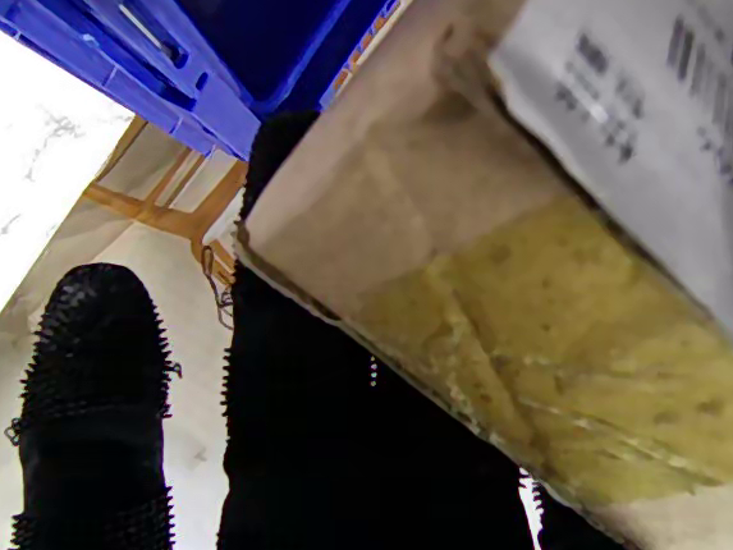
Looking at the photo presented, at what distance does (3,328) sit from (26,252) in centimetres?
19.8

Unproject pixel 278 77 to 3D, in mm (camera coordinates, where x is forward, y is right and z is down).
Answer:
(288, -35, -81)

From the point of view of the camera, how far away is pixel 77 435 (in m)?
0.125

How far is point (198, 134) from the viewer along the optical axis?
0.832 feet

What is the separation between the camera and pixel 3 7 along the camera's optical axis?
15.4 centimetres

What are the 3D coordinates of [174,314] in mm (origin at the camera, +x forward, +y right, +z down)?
(668, -172, 35)

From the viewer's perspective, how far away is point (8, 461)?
58.3cm

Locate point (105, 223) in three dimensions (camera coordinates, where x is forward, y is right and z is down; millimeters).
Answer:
(700, -244, -50)

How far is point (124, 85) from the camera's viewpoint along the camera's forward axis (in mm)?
202

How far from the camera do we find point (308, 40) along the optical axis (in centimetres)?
29.0

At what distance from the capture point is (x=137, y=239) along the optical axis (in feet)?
2.281

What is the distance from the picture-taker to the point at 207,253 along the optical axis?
0.687m

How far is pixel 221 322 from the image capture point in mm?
663
